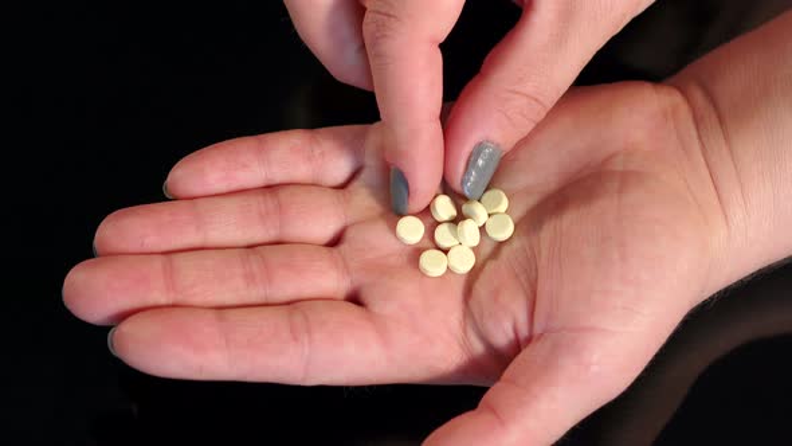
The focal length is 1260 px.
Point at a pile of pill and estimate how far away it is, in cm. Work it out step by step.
Position in the image: (458, 231)
Edges: (406, 243), (508, 207)
Apparent size = √((508 − 406)² + (243 − 207)²) = 108 px
True size ≈ 2.9 cm
Distance from the camera = focal length × true size / apparent size = 1260 × 2.9 / 108 = 33.8 cm
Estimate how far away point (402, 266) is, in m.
0.334
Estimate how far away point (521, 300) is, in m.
0.314
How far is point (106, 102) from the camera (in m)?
0.391
